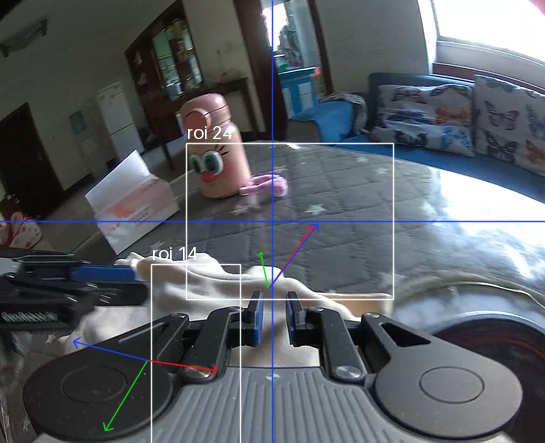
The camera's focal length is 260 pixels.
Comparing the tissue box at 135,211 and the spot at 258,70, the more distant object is the spot at 258,70.
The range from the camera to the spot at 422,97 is 1.19 m.
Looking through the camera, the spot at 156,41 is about 3.20 m away.
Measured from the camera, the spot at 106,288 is 0.14 m away.
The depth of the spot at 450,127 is 1.09 m.
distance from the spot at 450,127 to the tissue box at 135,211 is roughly 1.50 m
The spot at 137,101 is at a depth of 3.93 m.
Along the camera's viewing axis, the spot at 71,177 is 3.55 m out.
